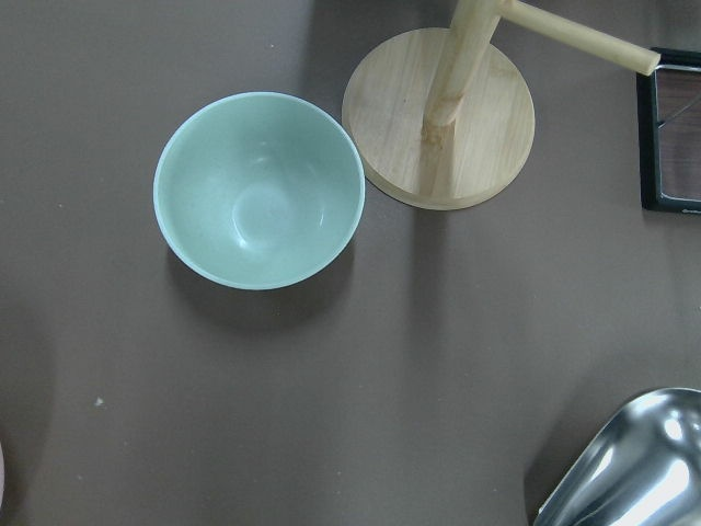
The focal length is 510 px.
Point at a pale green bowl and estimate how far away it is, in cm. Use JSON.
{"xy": [259, 183], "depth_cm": 37.0}
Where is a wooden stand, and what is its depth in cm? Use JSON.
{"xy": [439, 117], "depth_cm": 37.5}
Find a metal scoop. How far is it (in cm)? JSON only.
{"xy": [636, 477], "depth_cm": 32.4}
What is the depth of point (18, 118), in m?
0.389
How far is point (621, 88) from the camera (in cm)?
41.3
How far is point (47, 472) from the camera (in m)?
0.334
